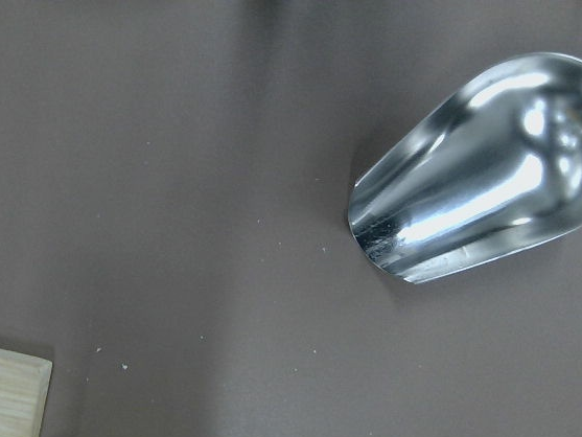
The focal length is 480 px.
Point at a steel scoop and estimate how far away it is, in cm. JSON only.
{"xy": [480, 185], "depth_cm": 27.0}
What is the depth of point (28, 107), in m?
0.299
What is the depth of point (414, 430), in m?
0.296
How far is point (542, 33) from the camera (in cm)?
29.0
